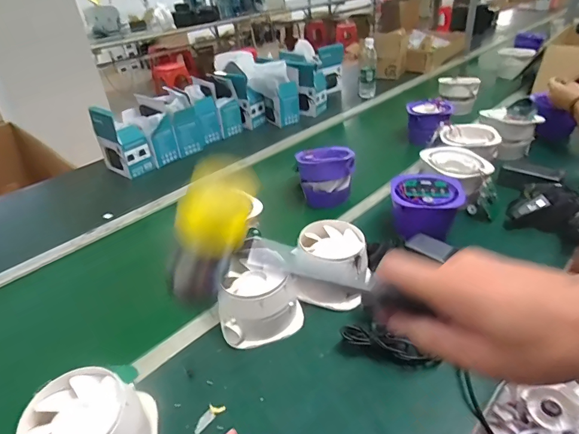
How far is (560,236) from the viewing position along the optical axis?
74.1 cm

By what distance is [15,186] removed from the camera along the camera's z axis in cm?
157.5

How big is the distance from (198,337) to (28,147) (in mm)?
1392

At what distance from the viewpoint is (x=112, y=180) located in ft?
4.00

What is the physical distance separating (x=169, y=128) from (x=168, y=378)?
0.78 meters

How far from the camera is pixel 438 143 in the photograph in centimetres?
99.5

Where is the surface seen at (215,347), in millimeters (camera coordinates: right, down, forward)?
(-118, 209, 624)

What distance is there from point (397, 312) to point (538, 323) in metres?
0.07

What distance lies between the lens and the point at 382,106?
1.78 m

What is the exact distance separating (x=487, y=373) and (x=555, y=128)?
1096 millimetres

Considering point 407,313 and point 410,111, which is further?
point 410,111

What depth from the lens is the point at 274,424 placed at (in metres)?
0.51

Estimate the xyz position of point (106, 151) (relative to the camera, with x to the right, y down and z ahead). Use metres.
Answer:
(-0.530, -0.189, 1.129)

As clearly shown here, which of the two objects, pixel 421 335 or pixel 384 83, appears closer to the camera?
pixel 421 335

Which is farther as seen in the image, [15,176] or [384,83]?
[384,83]

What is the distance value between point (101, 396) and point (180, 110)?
0.87 metres

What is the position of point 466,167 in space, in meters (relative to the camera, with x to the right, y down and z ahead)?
(0.394, -0.110, 0.870)

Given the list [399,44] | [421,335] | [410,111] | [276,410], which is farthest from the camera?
[399,44]

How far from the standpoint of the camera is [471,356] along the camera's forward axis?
21.5cm

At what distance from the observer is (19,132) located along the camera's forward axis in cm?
156.5

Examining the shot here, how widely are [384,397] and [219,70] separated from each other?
1135 millimetres

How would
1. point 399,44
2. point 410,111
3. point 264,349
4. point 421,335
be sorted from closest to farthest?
point 421,335 < point 264,349 < point 410,111 < point 399,44

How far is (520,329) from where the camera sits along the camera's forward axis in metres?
0.20
